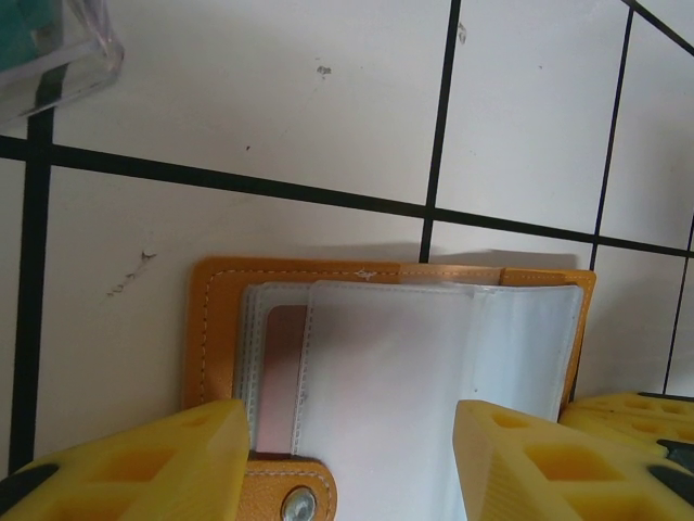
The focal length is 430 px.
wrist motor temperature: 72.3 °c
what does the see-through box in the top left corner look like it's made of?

clear plastic

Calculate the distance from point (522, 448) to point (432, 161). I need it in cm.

8.7

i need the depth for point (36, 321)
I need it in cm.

8.3

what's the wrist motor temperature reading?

the wrist motor is reading 72.3 °c.

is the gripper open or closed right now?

it's open

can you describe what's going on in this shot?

an orange-brown card holder with clear plastic sleeves lies open on a white tiled surface with dark grout lines. two yellow gripper fingers reach in from the bottom on either side of it. part of a clear container with something teal in it shows in the top left corner.

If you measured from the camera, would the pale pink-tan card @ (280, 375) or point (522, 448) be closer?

point (522, 448)

